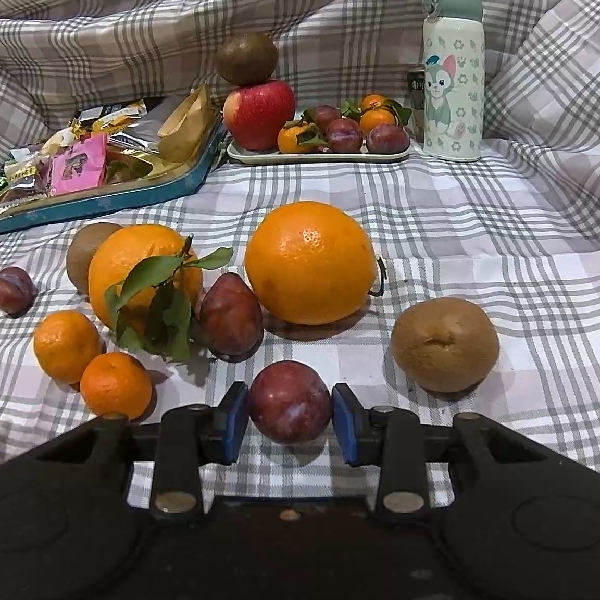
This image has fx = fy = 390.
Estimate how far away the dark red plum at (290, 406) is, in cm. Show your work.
True size ≈ 3.0 cm
Edges: (283, 360), (296, 444)
Apparent size = √((296 - 283)² + (444 - 360)²) = 85 px
Distance from the camera = focal length · true size / apparent size = 390 · 3.0 / 85 = 13.8 cm
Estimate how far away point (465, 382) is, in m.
0.17
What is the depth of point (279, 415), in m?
0.12
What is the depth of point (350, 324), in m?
0.23
